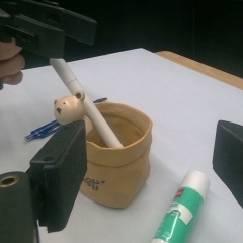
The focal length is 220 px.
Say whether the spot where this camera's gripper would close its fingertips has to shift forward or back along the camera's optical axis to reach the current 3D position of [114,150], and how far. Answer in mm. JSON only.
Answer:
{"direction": "forward", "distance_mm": 58}

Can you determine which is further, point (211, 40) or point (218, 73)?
point (211, 40)

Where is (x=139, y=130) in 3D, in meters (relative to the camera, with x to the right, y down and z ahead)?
(0.018, 0.009, 0.221)

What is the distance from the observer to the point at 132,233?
0.192 m

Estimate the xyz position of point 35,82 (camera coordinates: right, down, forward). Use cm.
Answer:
(-17.8, -8.1, 45.9)

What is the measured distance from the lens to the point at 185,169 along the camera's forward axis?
253 mm

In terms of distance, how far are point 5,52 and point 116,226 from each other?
0.208 meters

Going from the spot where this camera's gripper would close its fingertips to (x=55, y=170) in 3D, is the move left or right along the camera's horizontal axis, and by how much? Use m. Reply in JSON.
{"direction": "left", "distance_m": 0.032}

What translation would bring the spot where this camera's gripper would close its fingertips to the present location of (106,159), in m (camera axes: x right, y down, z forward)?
(-0.023, 0.024, 0.063)

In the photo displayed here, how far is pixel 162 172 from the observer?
250 mm

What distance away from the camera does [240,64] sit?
4.877 ft

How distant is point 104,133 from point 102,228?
0.085 m

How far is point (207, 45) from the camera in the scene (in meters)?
1.466

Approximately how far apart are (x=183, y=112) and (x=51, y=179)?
0.317 m

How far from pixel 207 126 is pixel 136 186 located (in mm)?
172

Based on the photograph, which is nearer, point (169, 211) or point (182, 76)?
point (169, 211)

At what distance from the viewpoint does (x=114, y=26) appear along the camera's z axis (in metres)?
1.237

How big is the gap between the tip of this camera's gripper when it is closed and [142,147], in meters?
0.071

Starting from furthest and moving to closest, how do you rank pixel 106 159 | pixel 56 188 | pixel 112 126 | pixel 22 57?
pixel 22 57 > pixel 112 126 > pixel 106 159 > pixel 56 188

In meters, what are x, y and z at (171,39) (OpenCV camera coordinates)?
(0.344, -0.564, 1.492)

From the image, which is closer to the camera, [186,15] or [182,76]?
[182,76]

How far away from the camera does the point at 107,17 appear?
1186 mm

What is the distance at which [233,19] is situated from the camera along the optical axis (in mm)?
1345

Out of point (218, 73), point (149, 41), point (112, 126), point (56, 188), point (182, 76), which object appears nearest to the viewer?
point (56, 188)

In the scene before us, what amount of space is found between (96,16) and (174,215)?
1.160 meters

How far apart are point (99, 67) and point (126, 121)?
33.8 centimetres

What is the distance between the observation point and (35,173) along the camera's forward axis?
0.068m
